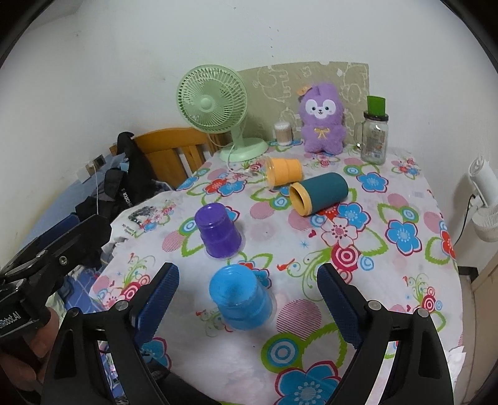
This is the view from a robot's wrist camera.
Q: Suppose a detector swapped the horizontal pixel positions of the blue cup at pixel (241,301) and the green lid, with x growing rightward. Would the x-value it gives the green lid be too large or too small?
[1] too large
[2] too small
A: 2
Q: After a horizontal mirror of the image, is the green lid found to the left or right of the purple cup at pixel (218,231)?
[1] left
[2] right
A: 1
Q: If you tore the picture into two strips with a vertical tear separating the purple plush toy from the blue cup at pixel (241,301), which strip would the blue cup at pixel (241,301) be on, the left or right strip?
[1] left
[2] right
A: 1
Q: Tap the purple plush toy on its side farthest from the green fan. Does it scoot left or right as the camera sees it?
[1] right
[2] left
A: 2
